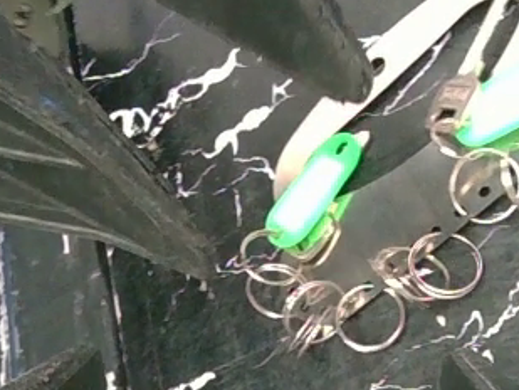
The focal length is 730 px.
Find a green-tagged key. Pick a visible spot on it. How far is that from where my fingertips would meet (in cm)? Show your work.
Where the fingertips would meet: pixel (266, 362), depth: about 14.9 cm
Green-tagged key: pixel (301, 205), depth: about 26.5 cm
Ahead = object depth - fingertip depth = 26.5 - 14.9 = 11.6 cm
Right of the fingertips: about 0.6 cm
Down from the fingertips: about -4.3 cm
Total distance = sqrt(ahead^2 + right^2 + down^2) = sqrt(11.6^2 + 0.6^2 + (-4.3)^2) = 12.4 cm
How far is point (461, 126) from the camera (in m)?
0.236
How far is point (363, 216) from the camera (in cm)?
26.0
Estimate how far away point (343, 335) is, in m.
0.253
